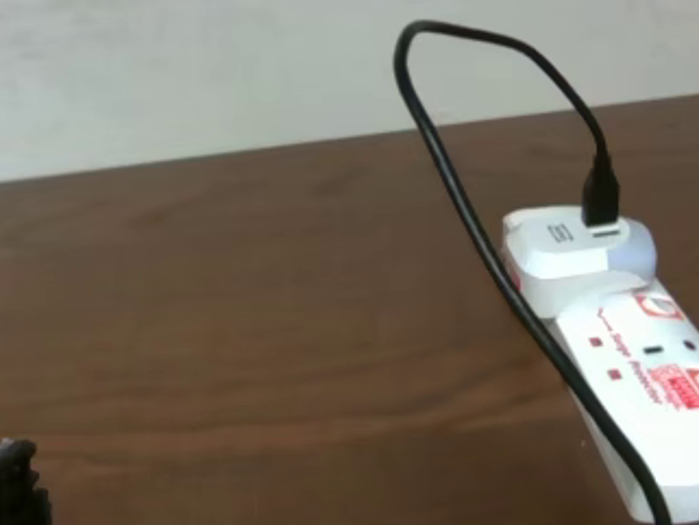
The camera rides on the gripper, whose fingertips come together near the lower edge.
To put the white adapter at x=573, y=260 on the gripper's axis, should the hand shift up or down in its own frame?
Down
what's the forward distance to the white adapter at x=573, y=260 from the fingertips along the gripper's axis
~246 millimeters
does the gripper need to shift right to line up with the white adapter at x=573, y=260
Yes
